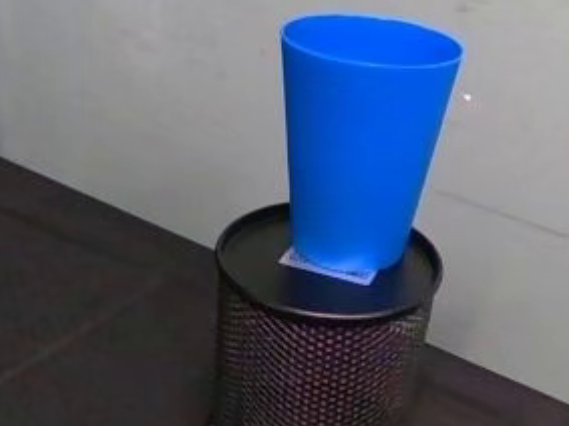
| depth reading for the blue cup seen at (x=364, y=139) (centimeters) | 25.7 |
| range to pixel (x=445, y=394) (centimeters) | 37.2 |
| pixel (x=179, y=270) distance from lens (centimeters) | 45.6 |
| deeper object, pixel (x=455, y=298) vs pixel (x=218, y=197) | pixel (x=218, y=197) |
